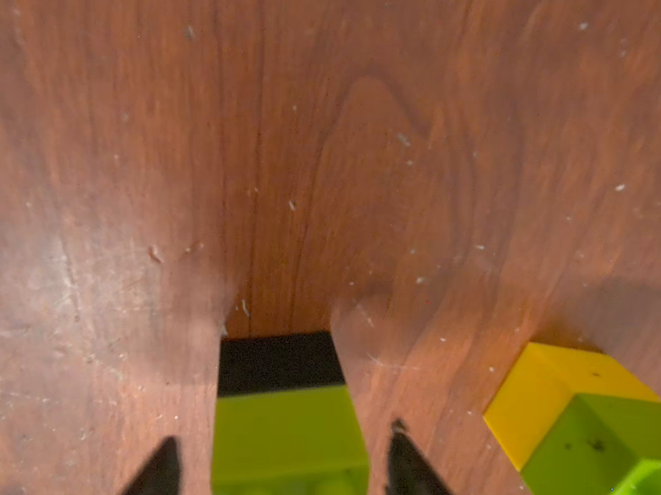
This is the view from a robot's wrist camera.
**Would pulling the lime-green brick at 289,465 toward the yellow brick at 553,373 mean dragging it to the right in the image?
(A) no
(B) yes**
(B)

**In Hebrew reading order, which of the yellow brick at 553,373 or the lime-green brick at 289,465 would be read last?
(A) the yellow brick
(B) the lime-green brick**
(B)

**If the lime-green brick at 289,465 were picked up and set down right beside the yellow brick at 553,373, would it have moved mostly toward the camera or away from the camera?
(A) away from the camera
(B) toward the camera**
(A)

